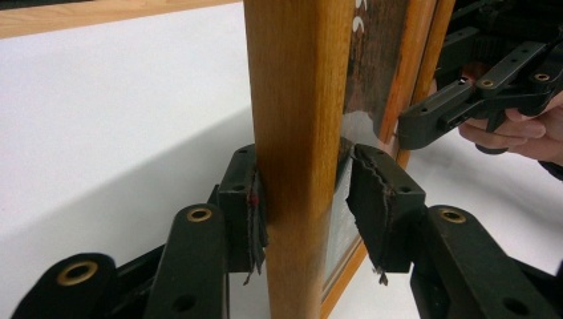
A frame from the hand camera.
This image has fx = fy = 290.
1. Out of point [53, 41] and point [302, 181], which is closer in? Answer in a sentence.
Between point [53, 41] and point [302, 181], the lens is nearest to point [302, 181].
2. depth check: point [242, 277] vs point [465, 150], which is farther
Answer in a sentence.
Between point [242, 277] and point [465, 150], the more distant from the lens is point [465, 150].
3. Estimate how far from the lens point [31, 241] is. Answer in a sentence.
In this image, the depth of point [31, 241] is roughly 5.6 in.
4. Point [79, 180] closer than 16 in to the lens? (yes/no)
Yes
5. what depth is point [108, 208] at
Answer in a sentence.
Point [108, 208] is at a depth of 6.5 in.
